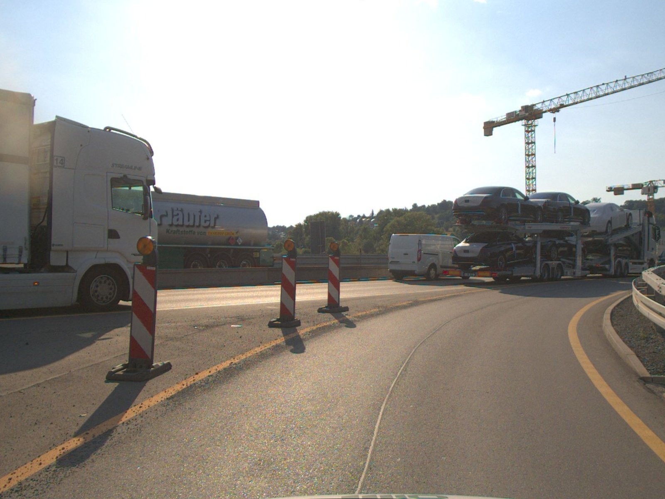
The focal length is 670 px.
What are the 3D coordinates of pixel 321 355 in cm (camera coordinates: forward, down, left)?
(914, 137, 15)

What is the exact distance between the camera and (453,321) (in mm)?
13211

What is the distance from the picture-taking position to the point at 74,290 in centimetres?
1367

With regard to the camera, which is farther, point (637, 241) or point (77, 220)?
point (637, 241)

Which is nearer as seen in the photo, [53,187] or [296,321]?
[296,321]

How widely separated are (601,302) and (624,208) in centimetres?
2084

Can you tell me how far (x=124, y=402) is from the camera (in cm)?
640

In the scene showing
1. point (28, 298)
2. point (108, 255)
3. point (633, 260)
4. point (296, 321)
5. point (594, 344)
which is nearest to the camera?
point (594, 344)

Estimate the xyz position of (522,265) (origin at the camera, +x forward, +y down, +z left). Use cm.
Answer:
(2827, 63, -807)

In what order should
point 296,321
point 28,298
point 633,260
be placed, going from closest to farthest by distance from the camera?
point 296,321 < point 28,298 < point 633,260

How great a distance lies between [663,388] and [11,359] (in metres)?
7.94

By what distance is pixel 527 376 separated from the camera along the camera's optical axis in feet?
26.0

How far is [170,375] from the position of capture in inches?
303

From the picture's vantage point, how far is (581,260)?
35.7 meters

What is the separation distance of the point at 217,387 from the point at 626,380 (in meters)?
4.70

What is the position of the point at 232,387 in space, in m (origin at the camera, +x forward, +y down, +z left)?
(7.05, 1.37, 1.03)

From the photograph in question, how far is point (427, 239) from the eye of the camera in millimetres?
29303

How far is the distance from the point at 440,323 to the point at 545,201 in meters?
19.2

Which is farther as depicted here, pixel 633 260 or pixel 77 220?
pixel 633 260

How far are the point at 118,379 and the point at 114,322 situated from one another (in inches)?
204

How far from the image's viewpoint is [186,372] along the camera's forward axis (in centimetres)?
784

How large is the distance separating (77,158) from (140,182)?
1503 millimetres

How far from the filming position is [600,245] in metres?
35.6
